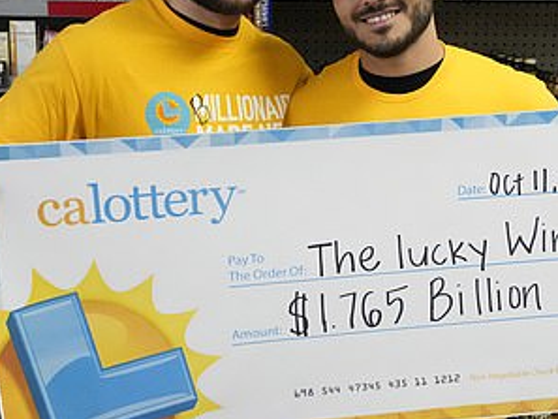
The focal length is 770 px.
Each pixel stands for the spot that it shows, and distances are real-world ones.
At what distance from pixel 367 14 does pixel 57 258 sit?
786mm

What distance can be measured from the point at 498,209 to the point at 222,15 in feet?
2.50

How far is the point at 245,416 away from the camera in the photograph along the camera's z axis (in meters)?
1.55

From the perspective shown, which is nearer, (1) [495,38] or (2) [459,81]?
(2) [459,81]

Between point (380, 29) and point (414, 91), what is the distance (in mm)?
161

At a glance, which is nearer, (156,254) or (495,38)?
(156,254)

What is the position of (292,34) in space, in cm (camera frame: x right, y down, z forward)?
(5, -69, 300)

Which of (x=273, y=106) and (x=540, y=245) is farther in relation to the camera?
(x=273, y=106)

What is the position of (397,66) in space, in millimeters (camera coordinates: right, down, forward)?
(259, -312, 1654)

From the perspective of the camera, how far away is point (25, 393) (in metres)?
1.48

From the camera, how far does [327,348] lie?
5.05 ft

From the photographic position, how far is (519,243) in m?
1.52

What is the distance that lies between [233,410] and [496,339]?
1.78 feet

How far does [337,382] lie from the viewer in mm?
1556

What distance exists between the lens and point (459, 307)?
1.54 m

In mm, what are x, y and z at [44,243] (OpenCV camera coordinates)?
(-432, 61, 1438)

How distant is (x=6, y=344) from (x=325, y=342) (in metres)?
0.60

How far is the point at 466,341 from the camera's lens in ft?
5.09

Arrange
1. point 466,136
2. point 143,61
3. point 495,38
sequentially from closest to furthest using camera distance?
1. point 466,136
2. point 143,61
3. point 495,38

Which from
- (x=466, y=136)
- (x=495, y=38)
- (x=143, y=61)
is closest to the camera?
(x=466, y=136)

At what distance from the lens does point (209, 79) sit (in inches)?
68.7

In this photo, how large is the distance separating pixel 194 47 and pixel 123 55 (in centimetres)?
16

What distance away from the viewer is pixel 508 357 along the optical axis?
156cm
